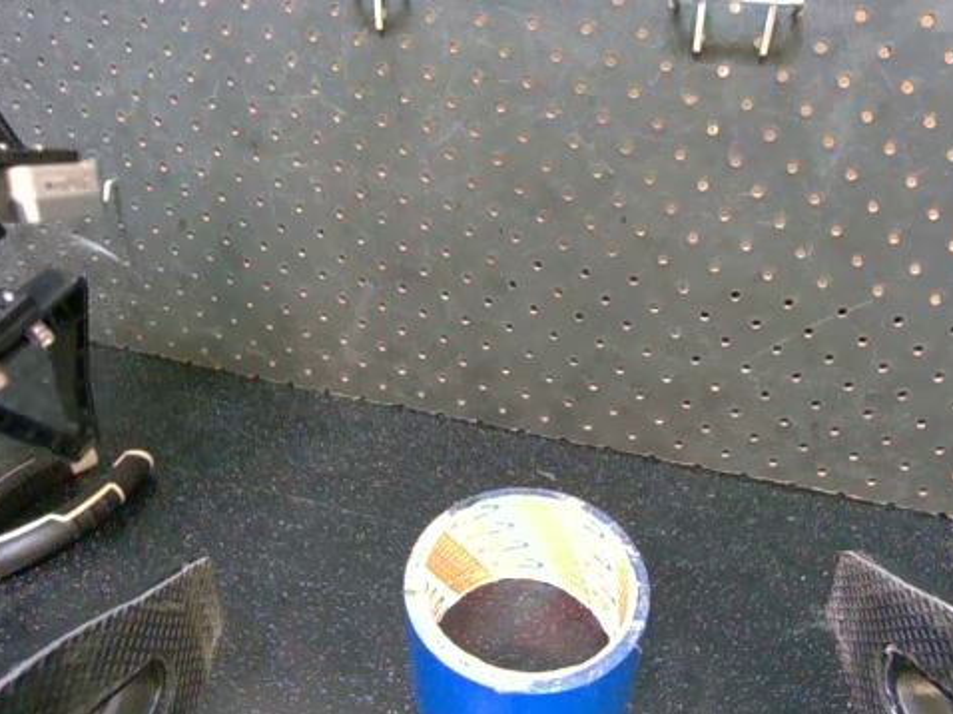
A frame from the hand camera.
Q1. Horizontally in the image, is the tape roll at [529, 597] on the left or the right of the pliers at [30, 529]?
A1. Right.

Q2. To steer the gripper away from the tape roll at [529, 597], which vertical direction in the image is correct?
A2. Up.

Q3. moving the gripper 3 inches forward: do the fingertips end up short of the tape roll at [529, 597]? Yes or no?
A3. Yes.

